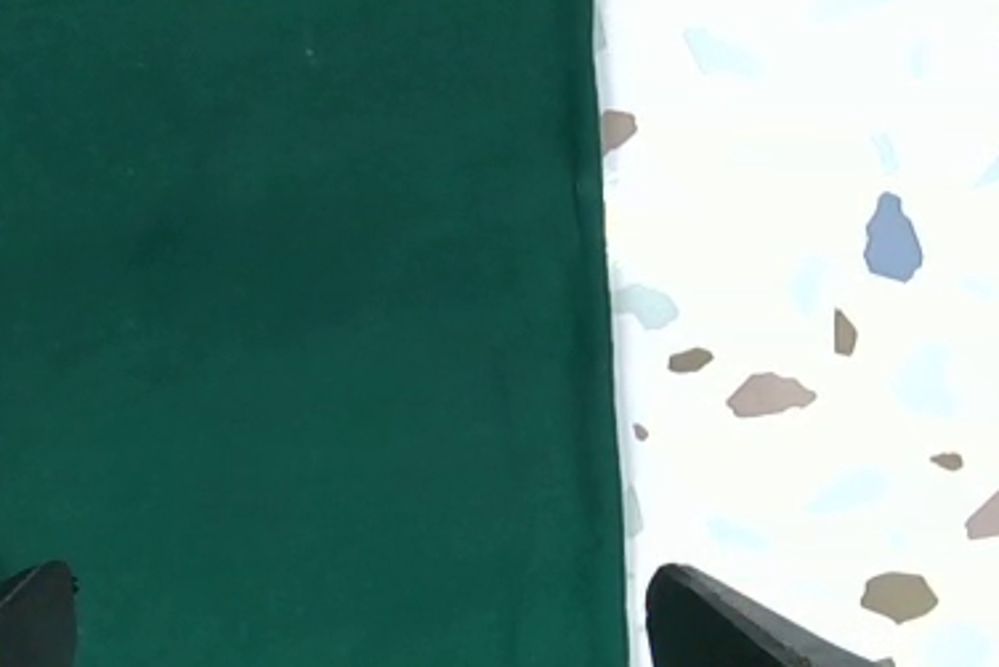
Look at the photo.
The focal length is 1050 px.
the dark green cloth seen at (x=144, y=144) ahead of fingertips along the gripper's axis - 11.8 cm
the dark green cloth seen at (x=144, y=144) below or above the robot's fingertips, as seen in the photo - above
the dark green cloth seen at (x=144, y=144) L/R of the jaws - left
